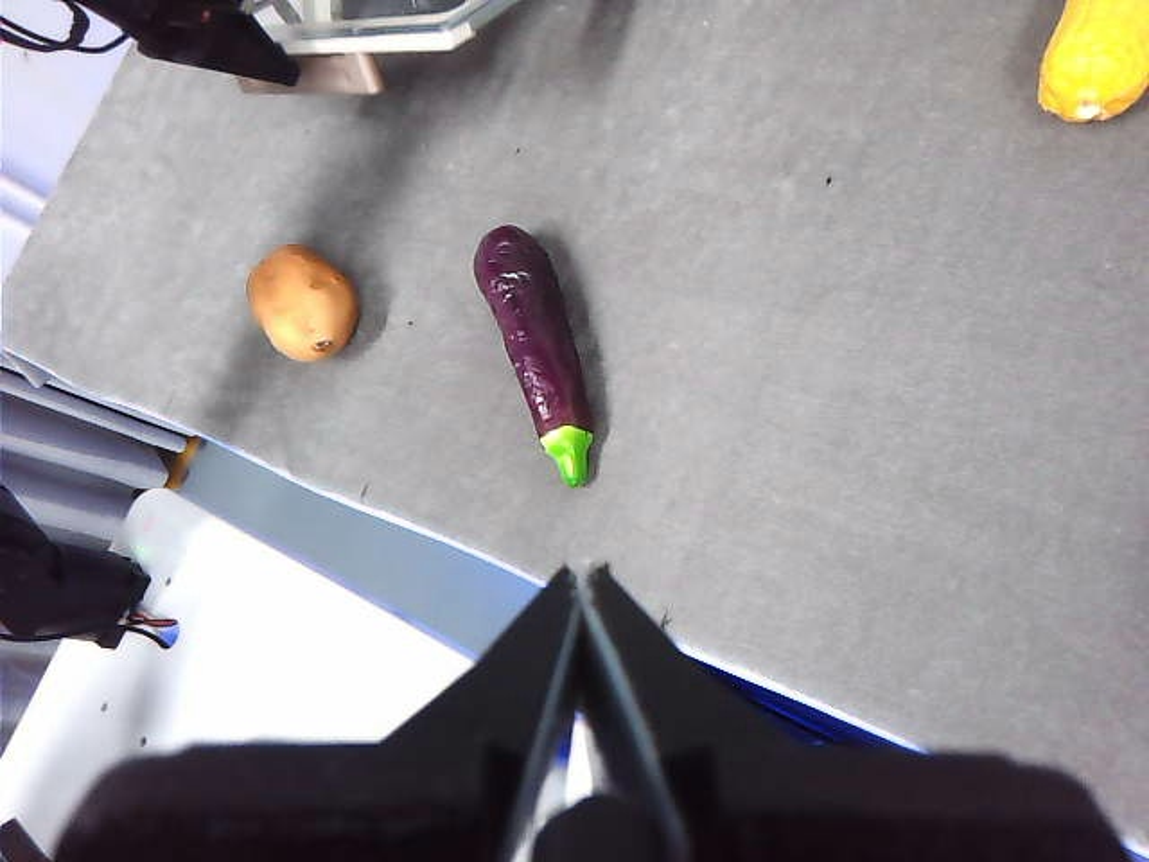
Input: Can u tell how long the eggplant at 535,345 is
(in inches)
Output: 5.9 in.
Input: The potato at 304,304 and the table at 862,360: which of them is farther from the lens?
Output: The potato.
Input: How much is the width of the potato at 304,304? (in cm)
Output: 6.2 cm.
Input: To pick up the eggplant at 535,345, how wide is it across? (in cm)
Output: 3.8 cm.
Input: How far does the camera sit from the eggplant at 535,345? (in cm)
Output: 44.7 cm.
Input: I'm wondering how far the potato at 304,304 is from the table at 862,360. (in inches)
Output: 13.3 in.
